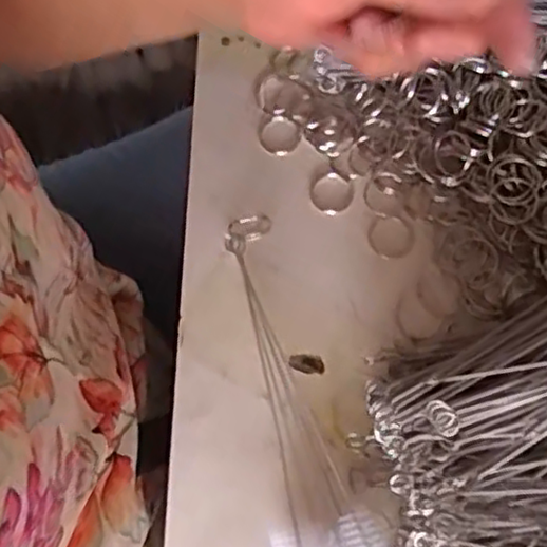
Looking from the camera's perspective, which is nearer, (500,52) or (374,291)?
(500,52)

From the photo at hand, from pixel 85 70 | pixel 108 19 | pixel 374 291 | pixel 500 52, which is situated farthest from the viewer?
pixel 85 70

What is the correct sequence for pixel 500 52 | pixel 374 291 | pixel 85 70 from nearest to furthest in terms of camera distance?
pixel 500 52 → pixel 374 291 → pixel 85 70

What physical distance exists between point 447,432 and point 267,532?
94 mm

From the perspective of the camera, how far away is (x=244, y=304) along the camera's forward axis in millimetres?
386

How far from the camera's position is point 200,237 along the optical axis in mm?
401

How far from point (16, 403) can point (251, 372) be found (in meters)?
0.15

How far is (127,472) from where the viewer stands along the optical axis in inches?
13.35

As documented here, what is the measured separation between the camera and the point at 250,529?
346mm

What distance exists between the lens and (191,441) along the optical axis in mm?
368

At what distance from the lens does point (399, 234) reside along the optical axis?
397 mm

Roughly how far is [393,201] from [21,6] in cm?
21.6

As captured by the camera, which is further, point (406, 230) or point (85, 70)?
point (85, 70)

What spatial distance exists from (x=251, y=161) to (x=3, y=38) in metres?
0.15

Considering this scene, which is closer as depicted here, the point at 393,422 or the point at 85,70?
the point at 393,422

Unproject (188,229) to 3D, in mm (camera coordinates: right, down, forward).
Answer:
(-47, -25, 404)

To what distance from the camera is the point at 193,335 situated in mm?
387

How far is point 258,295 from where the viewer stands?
389 mm

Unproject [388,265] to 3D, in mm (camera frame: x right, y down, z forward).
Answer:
(62, -5, 391)

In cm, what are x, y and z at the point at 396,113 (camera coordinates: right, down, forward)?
(7.1, -9.2, 40.9)

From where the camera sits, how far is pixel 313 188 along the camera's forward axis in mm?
408

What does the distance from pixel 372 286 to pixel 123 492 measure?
0.522 ft

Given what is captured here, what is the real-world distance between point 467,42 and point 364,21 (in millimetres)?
40
